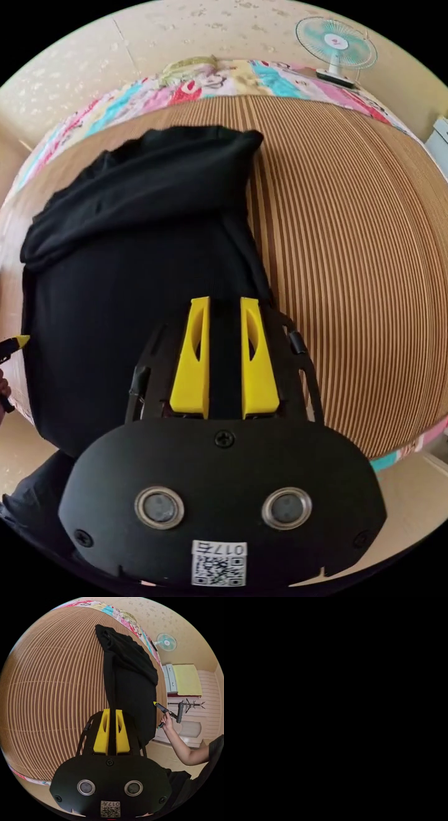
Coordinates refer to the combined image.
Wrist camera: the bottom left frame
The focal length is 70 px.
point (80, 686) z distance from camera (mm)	143
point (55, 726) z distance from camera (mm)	108
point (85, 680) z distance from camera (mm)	150
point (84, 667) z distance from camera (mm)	141
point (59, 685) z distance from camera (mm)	108
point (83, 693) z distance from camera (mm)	149
